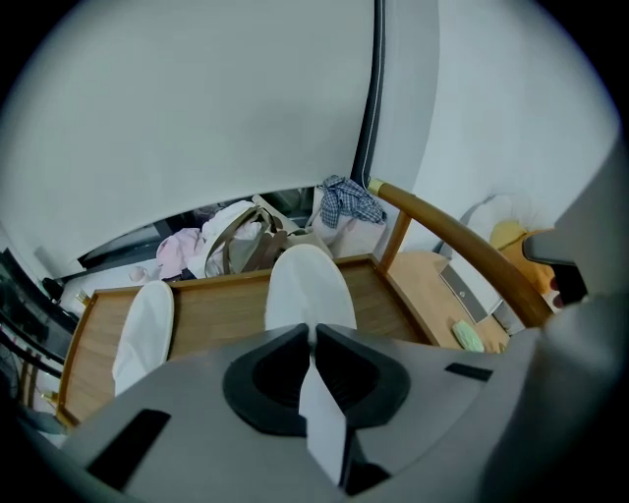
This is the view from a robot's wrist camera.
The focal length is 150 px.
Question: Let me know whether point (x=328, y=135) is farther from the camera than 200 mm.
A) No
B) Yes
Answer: B

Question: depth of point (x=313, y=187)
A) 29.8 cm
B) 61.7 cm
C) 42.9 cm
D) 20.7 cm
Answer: B

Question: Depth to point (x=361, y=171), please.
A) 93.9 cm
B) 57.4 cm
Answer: B

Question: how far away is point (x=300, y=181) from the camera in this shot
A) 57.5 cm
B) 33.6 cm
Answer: A

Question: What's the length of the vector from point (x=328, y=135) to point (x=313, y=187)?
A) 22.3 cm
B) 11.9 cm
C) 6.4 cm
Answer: A

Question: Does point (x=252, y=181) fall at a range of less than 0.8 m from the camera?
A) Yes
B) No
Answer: A

